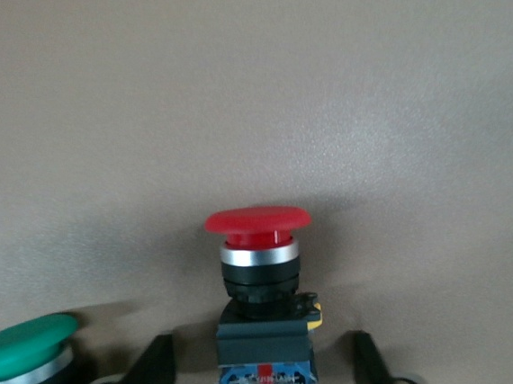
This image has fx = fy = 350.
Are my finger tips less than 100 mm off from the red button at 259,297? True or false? True
